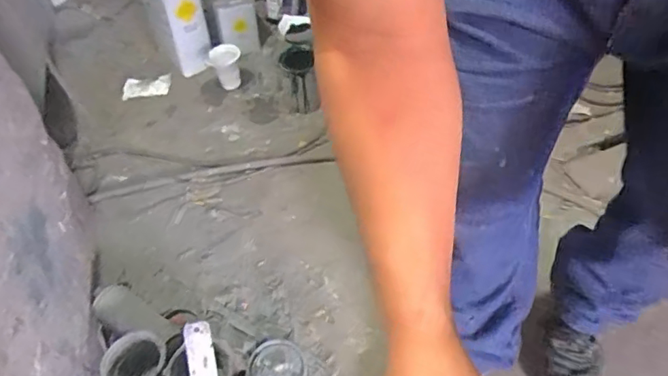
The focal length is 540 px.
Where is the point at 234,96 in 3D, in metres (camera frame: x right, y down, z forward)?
(-0.275, -0.254, 1.500)

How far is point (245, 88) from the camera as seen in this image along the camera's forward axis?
59.76 inches

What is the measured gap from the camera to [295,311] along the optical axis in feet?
3.267

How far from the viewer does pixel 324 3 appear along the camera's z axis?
0.342 meters

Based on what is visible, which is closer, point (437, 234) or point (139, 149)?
point (437, 234)

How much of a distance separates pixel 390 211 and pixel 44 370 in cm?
55.7

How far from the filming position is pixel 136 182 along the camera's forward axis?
4.204ft

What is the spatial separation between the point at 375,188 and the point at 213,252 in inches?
32.10

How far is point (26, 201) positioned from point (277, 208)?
509 mm

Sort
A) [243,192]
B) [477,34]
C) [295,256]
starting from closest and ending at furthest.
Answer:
[477,34]
[295,256]
[243,192]

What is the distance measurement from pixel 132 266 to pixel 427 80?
91.2cm

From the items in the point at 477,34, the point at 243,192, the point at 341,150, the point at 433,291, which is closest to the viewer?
the point at 433,291

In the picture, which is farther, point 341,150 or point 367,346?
point 367,346

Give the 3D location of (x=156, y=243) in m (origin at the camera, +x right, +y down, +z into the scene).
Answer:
(-0.374, 0.118, 1.147)

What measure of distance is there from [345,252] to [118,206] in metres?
0.537

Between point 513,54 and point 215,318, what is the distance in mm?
721

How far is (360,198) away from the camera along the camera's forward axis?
373 millimetres

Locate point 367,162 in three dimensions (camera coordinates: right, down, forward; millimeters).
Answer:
(22, -17, 363)

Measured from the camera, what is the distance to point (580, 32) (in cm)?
47.0

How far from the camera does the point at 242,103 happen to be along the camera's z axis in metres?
1.483

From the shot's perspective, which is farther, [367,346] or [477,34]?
[367,346]

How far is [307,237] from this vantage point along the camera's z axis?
3.661ft

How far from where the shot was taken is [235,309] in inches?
39.80
